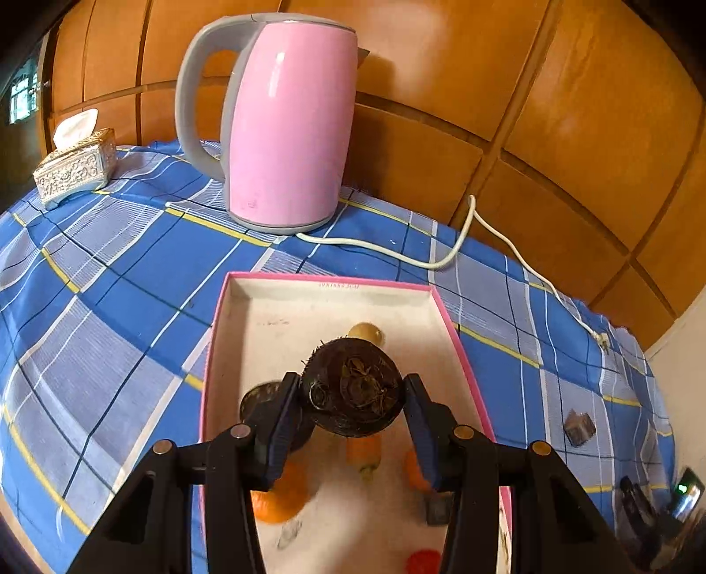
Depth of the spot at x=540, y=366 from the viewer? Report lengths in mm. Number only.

274

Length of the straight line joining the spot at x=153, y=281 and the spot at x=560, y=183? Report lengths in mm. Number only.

571

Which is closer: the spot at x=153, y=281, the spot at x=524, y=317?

spot at x=153, y=281

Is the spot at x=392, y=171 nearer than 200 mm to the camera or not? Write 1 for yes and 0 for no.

0

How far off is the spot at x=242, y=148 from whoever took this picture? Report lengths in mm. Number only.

218

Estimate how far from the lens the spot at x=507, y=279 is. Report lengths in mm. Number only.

368

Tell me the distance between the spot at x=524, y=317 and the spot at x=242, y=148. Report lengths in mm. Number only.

404

